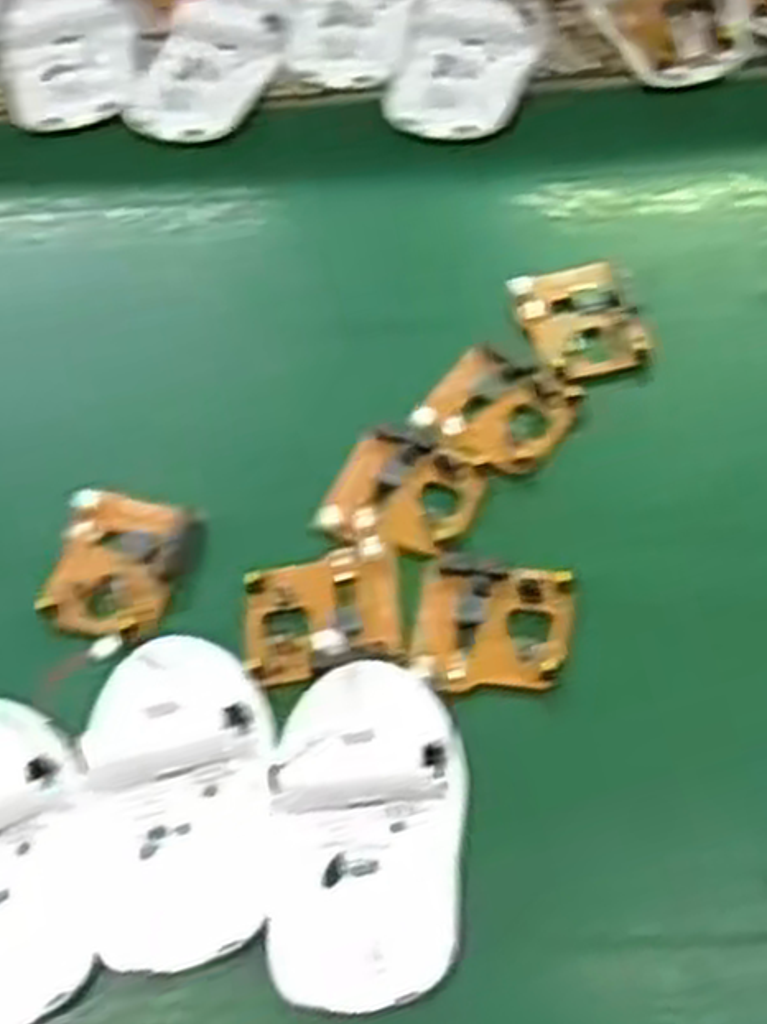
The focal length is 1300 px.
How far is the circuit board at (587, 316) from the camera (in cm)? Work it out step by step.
Opposite edges: (523, 337), (637, 308)
Physical size ≈ 4.5 cm
Apparent size = √((637 - 523)² + (337 - 308)²) = 118 px
Distance = focal length · physical size / apparent size = 1300 · 4.5 / 118 = 49.6 cm
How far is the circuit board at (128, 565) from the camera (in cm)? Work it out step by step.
Opposite edges: (141, 498), (92, 641)
Physical size ≈ 5.2 cm
Apparent size = √((141 - 92)² + (641 - 498)²) = 151 px
Distance = focal length · physical size / apparent size = 1300 · 5.2 / 151 = 44.8 cm
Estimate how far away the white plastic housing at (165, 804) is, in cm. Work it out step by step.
Opposite edges: (181, 636), (169, 974)
Physical size ≈ 10.3 cm
Apparent size = √((181 - 169)² + (974 - 636)²) = 338 px
Distance = focal length · physical size / apparent size = 1300 · 10.3 / 338 = 39.6 cm
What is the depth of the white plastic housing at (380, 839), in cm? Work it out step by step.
Opposite edges: (370, 660), (356, 1017)
Physical size ≈ 10.8 cm
Apparent size = √((370 - 356)² + (1017 - 660)²) = 357 px
Distance = focal length · physical size / apparent size = 1300 · 10.8 / 357 = 39.3 cm
